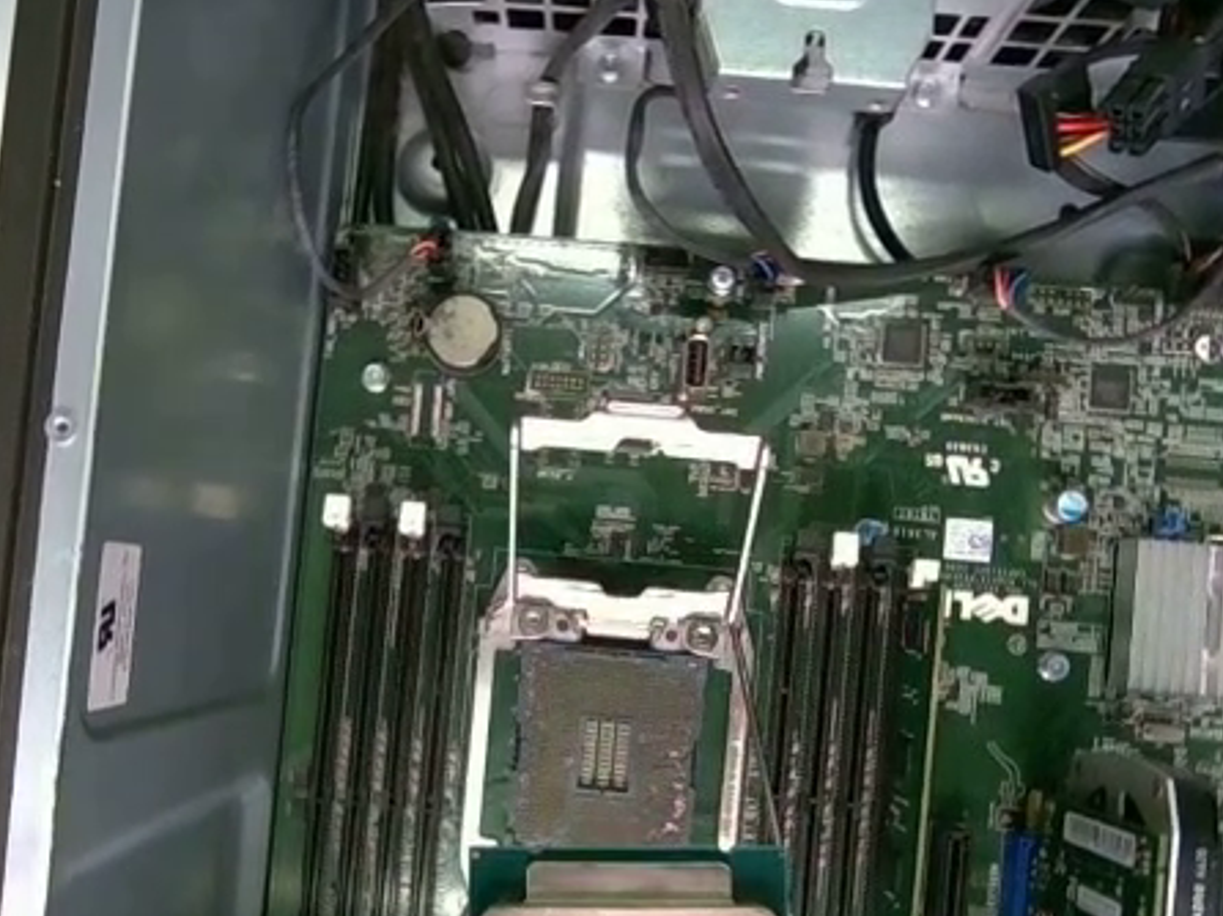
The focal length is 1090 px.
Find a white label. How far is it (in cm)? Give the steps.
Pixel: (119, 582)
Edges: (107, 710), (121, 543)
Size in the image = √((121 − 107)² + (710 − 543)²) = 168 px
Real size ≈ 3.0 cm
Distance = focal length × real size / size in the image = 1090 × 3.0 / 168 = 19.5 cm
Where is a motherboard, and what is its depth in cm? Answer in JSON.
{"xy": [933, 601], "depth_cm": 28.3}
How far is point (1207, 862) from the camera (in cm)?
22.7
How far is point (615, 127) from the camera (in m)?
0.32
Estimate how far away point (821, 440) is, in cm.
30.2
